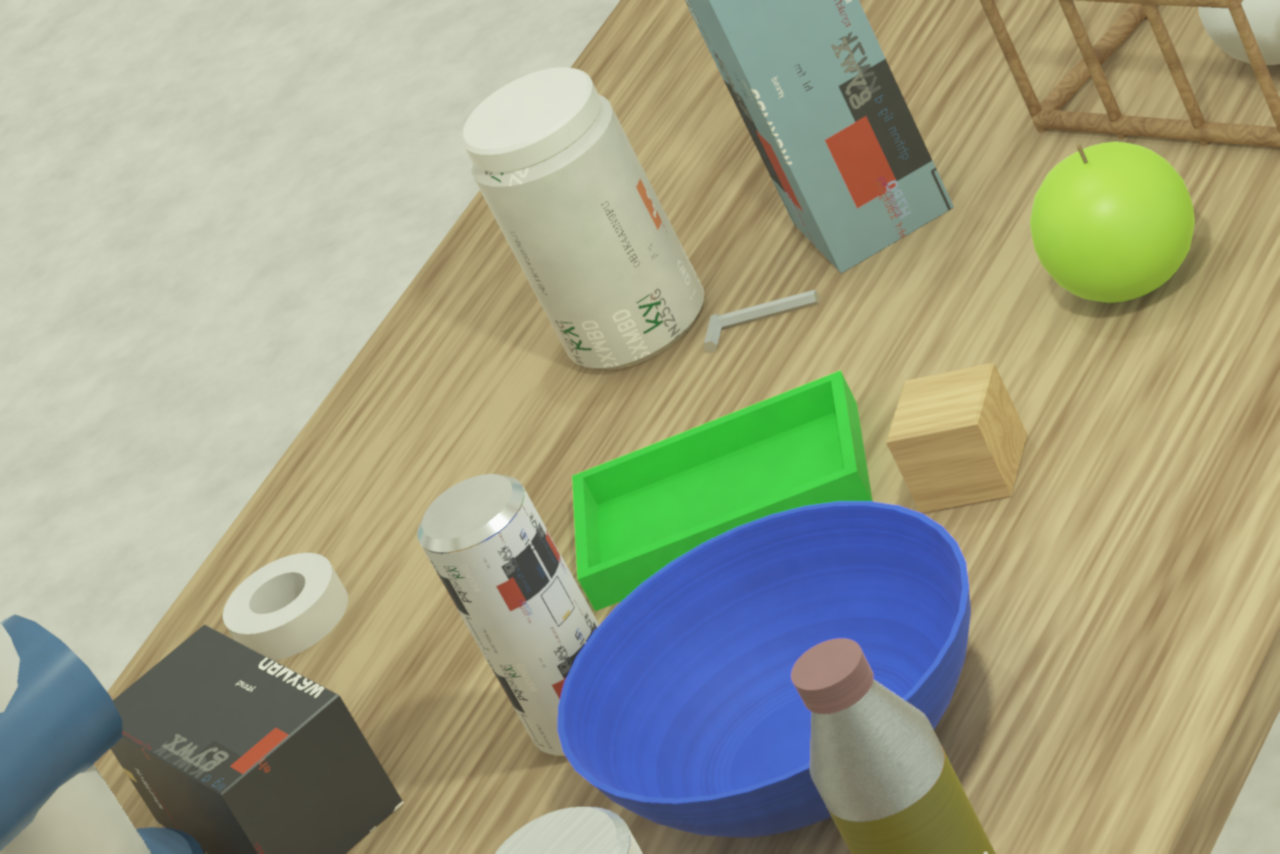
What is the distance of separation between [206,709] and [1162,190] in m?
0.519

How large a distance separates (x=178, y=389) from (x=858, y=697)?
8.701ft

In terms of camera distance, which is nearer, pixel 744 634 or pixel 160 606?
pixel 744 634

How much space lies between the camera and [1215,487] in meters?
1.914

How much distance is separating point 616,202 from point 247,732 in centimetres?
37.3

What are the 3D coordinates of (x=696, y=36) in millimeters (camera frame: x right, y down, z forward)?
(33, -230, 2484)

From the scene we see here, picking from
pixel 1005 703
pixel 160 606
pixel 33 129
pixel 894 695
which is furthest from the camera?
pixel 33 129

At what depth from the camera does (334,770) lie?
6.417 feet

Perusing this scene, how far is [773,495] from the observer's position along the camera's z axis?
2.055m

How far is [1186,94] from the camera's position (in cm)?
213.4

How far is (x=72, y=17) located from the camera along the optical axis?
5119 mm

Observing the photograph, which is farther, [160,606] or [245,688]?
[160,606]

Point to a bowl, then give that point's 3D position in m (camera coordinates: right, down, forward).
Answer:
(734,649), at (0.043, 0.102, 1.929)

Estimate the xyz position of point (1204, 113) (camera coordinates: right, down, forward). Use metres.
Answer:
(0.291, -0.161, 2.176)

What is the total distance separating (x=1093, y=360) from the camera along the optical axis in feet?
6.686

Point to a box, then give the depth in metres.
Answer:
(249, 753), 1.939 metres

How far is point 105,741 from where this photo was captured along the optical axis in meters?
1.911

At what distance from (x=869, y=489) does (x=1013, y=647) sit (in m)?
0.168

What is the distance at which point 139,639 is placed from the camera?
3.893 meters
